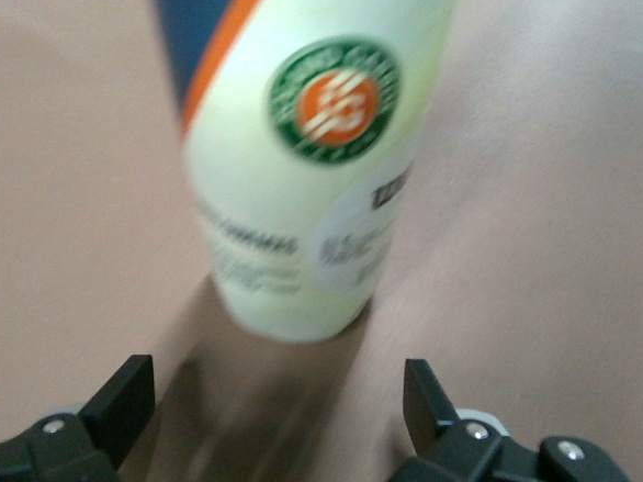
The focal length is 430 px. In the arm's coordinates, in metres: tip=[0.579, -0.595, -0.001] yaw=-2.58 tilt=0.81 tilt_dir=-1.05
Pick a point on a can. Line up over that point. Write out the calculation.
Can: at (303, 142)
Spot straight below the gripper: (279, 384)
Gap right in the image ≈ 0.005 m
Gap up in the image ≈ 0.014 m
Image right, in the arm's axes = (cos(yaw), sin(yaw)) = (cos(-2.58), sin(-2.58)) = (-0.846, -0.533)
Image up, in the arm's axes = (-sin(yaw), cos(yaw)) = (0.533, -0.846)
Move = gap right × image right + gap up × image up = 0.005 × (-0.846, -0.533) + 0.014 × (0.533, -0.846) = (0.003, -0.015) m
Goal = tip + move = (0.579, -0.595) + (0.003, -0.015) = (0.582, -0.610) m
Length of the move = √(0.003² + (-0.015)²) = 0.015 m
Lined up to begin with (within 0.02 m)? 0.015 < 0.02, so yes
